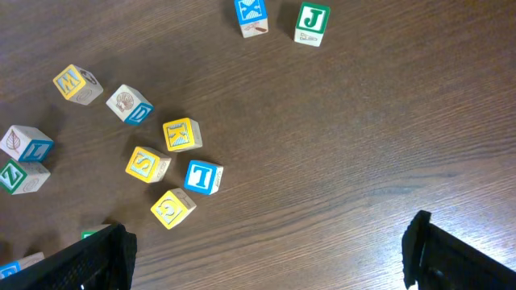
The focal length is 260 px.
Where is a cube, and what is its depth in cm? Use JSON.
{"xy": [174, 205], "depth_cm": 27.3}
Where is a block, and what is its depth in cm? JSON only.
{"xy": [77, 84], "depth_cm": 29.2}
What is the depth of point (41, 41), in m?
0.335
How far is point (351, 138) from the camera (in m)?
0.290
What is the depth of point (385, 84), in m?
0.291
